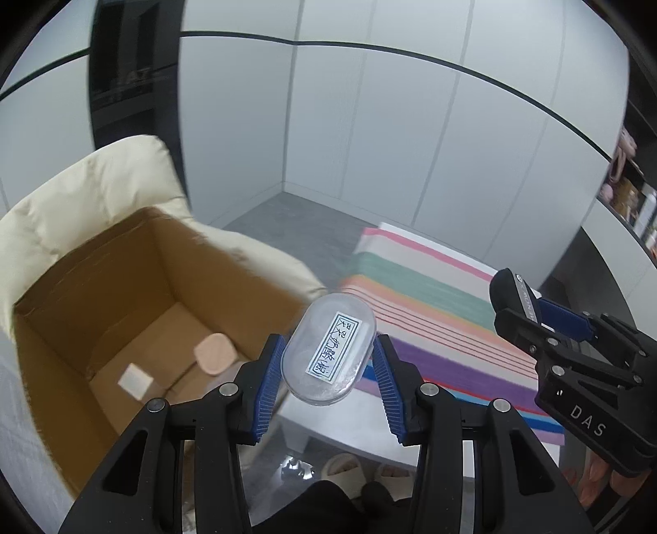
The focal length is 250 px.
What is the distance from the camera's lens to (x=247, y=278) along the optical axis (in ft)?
0.801

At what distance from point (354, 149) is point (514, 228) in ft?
3.217

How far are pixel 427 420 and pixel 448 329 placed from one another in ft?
1.372

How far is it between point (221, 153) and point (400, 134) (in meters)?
0.892

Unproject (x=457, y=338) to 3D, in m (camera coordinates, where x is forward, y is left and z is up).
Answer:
(0.421, -0.247, -0.114)

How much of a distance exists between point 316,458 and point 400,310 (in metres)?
0.525

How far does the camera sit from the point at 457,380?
0.357 meters

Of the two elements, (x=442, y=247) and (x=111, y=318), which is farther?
(x=442, y=247)

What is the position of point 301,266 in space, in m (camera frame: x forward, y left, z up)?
(0.406, 0.040, 0.017)

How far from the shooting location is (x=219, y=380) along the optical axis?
328mm

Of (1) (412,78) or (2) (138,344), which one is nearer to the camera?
(2) (138,344)

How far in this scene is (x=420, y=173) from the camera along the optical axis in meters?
1.174

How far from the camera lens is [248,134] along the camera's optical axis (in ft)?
3.686

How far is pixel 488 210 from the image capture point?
108.8 centimetres

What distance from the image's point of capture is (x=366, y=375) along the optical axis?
35.5 centimetres

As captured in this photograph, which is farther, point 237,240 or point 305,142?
point 305,142

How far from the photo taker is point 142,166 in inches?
14.69

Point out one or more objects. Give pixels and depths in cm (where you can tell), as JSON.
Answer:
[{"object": "open cardboard box", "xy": [123, 288], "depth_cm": 31.3}, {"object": "clear oval case", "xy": [329, 353]}, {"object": "cream chair", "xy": [82, 193]}, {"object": "striped desk", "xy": [431, 304], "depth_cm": 47.5}]
